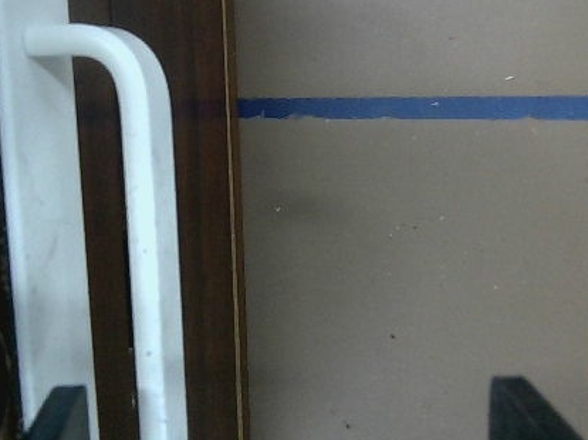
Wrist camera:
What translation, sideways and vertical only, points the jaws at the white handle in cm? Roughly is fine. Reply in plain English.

That's 6 centimeters to the left and 9 centimeters up.

